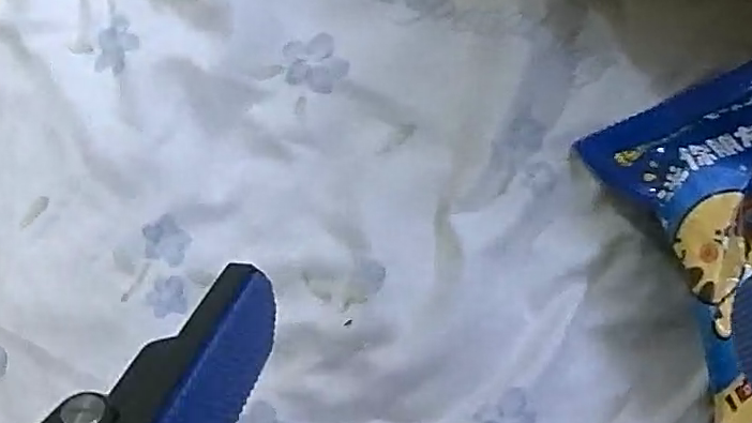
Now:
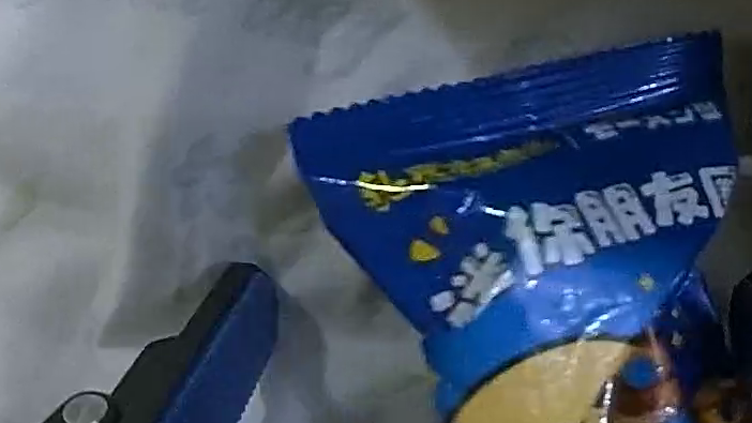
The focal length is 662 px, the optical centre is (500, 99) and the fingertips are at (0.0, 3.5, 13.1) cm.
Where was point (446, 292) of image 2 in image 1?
[662, 190]
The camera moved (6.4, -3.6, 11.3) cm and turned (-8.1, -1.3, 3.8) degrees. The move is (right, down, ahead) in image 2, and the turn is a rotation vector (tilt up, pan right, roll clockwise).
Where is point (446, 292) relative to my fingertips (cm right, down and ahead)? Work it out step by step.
Same point in image 1: (662, 190)
Lens distortion: small
With the camera's turn undone = (662, 190) rotated by (8.1, 1.3, -3.8) degrees = (679, 85)
Parallax in x = 679 − 446 = 233 px
Pixels from centre = 679 − 500 = 179 px
Depth = (focal length × move right − pixels from centre × move ahead) ÷ parallax = (662 × 6.4 − 179 × 11.3) ÷ 233 = (4236.8 − 2022.7) ÷ 233 = 2214.1 ÷ 233 = 9.5 cm
Right of the camera = (x − centre x) × depth ÷ focal length = (446 − 500) × 9.5 ÷ 662 = -0.8 cm
Down from the camera = (y − centre y) × depth ÷ focal length = (292 − 99) × 9.5 ÷ 662 = 2.8 cm
From the fingertips = (right, down, depth) − fingertips = (-0.8, 2.8, 9.5) − (0.0, 3.5, 13.1) = (-0.8, -0.7, -3.6) cm
Between the fingers? maybe
